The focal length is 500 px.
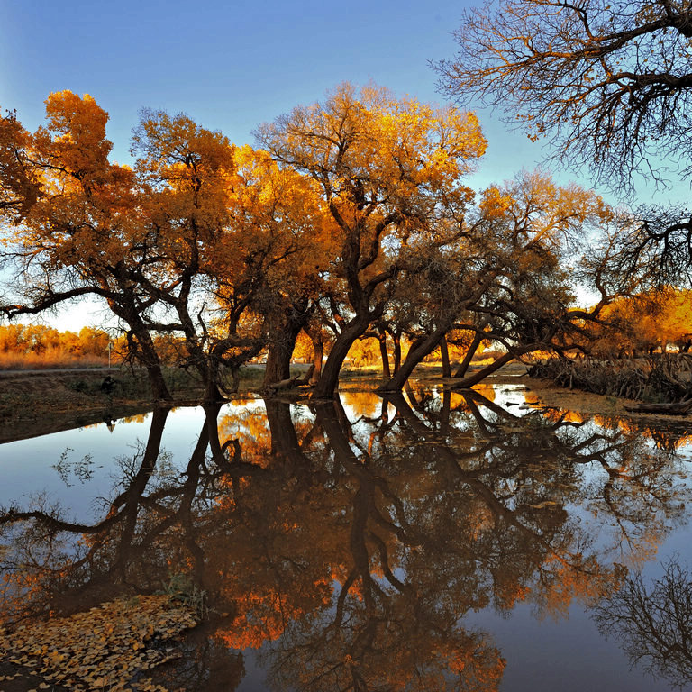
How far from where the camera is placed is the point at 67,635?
139 inches

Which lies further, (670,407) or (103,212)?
(103,212)

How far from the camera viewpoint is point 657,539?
523 cm

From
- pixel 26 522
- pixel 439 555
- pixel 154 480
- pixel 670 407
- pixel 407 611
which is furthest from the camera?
pixel 670 407

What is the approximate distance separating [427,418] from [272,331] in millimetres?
7186

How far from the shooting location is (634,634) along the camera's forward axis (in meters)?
3.52

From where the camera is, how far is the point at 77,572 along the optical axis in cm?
473

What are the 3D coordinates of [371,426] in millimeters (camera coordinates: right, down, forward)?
(718, 2254, 13938)

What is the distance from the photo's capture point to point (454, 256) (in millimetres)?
19828

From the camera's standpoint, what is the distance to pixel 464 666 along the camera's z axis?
3.19m

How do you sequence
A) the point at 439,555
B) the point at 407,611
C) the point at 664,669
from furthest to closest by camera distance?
1. the point at 439,555
2. the point at 407,611
3. the point at 664,669

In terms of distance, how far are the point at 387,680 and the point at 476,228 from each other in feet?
67.1

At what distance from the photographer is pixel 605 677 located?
306cm

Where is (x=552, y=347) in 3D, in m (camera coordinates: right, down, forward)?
(9.68, 0.06, 23.33)

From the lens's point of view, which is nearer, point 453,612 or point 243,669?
point 243,669

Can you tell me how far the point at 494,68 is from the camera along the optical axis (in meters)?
7.30

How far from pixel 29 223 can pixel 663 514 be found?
19.2 m

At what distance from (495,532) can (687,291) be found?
762 centimetres

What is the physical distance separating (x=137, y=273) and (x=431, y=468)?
44.9 feet

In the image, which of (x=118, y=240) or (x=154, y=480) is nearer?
(x=154, y=480)

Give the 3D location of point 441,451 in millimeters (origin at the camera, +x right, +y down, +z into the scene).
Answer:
(1928, 2127, 10016)

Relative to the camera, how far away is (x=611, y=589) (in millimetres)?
4172

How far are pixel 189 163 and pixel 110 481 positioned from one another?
1485cm
